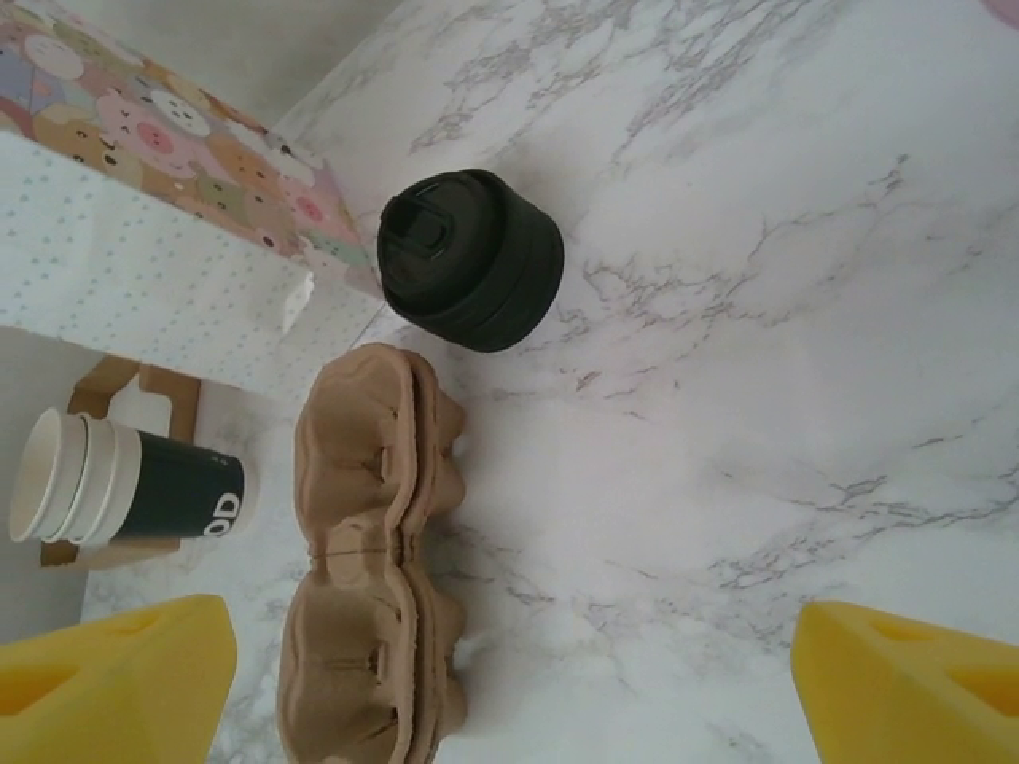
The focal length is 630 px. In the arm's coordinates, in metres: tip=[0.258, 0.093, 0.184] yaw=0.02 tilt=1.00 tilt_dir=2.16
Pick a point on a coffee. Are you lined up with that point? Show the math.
Coffee: at (473, 260)
Spot straight below the gripper: (836, 625)
Offset right in the picture ≈ -0.122 m
Offset up in the picture ≈ 0.166 m
Picture right, in the arm's axes = (cos(yaw), sin(yaw)) = (cos(0.02), sin(0.02)) = (1.000, 0.020)
Picture up, in the arm's axes = (-sin(yaw), cos(yaw)) = (-0.020, 1.000)
Move = offset right × picture right + offset up × picture up = -0.122 × (1.000, 0.020) + 0.166 × (-0.020, 1.000) = (-0.125, 0.164) m
Goal = tip + move = (0.258, 0.093) + (-0.125, 0.164) = (0.133, 0.257) m
Length of the move = √((-0.125)² + 0.164²) = 0.206 m
Lined up (within 0.02 m)? 0.206 ≥ 0.02, so no
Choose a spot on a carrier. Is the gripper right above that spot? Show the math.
Carrier: at (374, 557)
Spot straight below the gripper: (836, 625)
Offset right in the picture ≈ -0.188 m
Offset up in the picture ≈ 0.031 m
Picture right, in the arm's axes = (cos(yaw), sin(yaw)) = (cos(0.02), sin(0.02)) = (1.000, 0.020)
Picture up, in the arm's axes = (-sin(yaw), cos(yaw)) = (-0.020, 1.000)
Move = offset right × picture right + offset up × picture up = -0.188 × (1.000, 0.020) + 0.031 × (-0.020, 1.000) = (-0.189, 0.027) m
Goal = tip + move = (0.258, 0.093) + (-0.189, 0.027) = (0.069, 0.120) m
Length of the move = √((-0.189)² + 0.027²) = 0.191 m
Lined up (within 0.02 m)? 0.191 ≥ 0.02, so no
